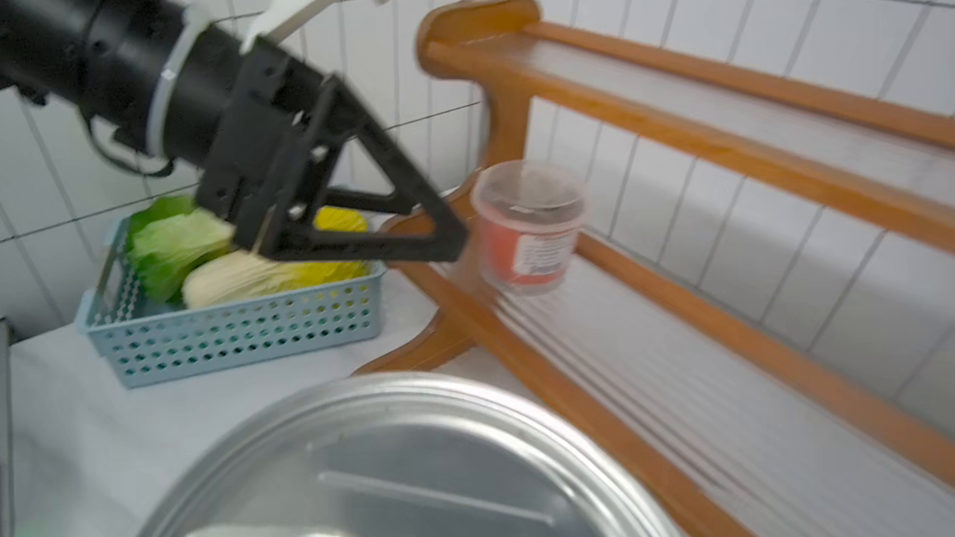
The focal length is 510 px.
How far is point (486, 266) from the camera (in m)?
0.371
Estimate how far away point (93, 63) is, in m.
0.191
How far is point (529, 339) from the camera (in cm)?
33.7
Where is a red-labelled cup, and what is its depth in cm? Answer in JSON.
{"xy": [527, 198], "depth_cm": 34.8}
